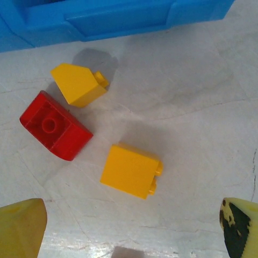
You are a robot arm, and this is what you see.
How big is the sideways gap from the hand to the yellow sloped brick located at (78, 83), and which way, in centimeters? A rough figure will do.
left by 4
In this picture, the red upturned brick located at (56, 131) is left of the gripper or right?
left
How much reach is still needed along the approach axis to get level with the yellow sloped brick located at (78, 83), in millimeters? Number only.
96
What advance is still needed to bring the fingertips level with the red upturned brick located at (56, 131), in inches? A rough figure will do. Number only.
4
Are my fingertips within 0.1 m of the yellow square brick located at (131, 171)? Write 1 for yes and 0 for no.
1
